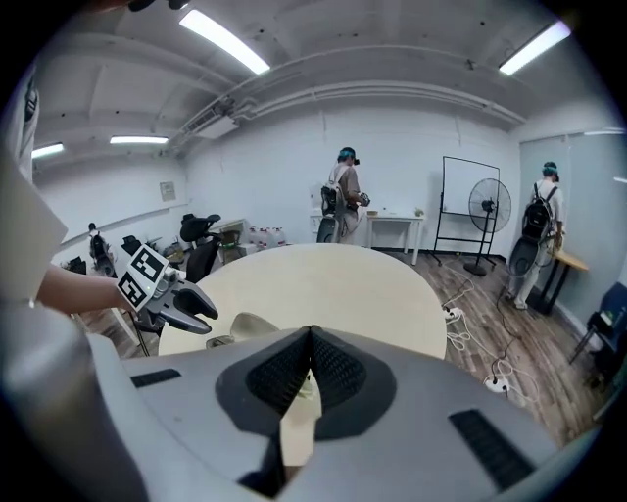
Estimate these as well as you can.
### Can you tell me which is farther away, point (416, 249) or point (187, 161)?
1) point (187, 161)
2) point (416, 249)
1) point (187, 161)

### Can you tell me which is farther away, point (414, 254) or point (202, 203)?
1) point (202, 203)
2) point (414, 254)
1) point (202, 203)

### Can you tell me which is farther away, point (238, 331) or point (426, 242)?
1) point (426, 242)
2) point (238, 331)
1) point (426, 242)

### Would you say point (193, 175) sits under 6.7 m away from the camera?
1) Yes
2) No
1) Yes

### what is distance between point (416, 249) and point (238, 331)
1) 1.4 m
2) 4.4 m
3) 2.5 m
3) 2.5 m

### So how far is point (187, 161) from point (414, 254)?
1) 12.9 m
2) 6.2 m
2) 6.2 m

